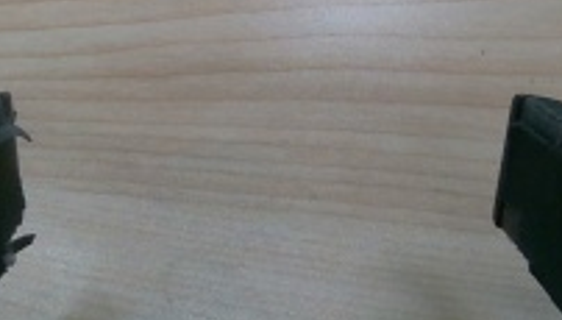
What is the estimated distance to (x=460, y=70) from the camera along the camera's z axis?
5.78 inches

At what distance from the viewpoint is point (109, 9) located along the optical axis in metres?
0.15

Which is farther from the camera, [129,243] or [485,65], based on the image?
[485,65]

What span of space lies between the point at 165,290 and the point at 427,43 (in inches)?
3.40

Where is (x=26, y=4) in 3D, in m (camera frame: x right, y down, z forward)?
(-0.068, -0.041, 0.151)

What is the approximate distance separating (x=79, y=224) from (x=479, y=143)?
0.09 meters

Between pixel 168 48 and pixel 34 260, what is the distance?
0.06 meters

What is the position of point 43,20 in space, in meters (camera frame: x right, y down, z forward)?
(-0.062, -0.036, 0.148)

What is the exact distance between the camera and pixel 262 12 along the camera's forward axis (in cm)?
15.4

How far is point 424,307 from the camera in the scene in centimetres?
11.6

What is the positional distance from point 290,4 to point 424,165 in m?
0.06

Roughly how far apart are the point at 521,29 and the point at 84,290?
0.12 meters

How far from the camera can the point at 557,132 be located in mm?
85

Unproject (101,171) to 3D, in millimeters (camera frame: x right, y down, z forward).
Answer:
(-38, 2, 127)

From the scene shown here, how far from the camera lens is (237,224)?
122 millimetres

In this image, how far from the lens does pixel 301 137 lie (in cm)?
13.4

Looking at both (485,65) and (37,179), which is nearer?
(37,179)

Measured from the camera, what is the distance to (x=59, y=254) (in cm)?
11.6

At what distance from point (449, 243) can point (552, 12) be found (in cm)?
7.4

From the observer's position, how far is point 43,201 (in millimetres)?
122

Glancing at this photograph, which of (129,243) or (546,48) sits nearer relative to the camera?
(129,243)
